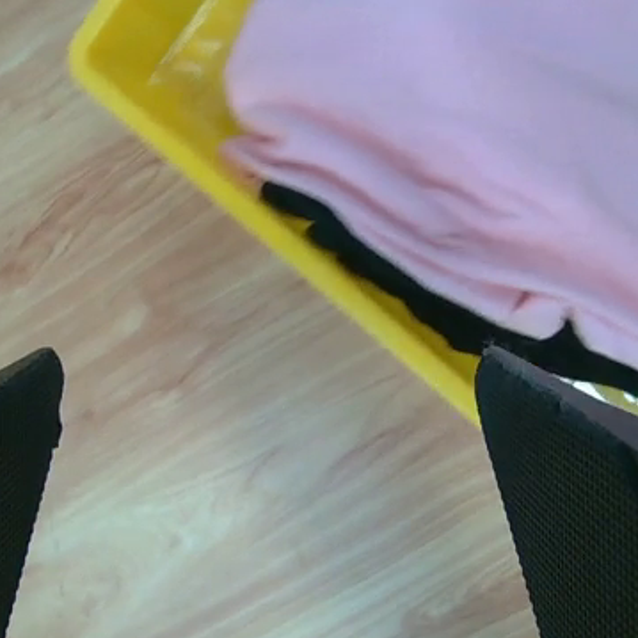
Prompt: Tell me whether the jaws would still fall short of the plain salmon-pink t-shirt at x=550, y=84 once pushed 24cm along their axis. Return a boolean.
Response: false

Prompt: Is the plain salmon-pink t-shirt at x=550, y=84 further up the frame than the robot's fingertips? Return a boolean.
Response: true

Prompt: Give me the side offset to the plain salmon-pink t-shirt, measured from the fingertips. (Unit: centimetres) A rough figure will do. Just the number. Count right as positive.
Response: 11

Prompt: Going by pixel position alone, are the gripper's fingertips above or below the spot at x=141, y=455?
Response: above

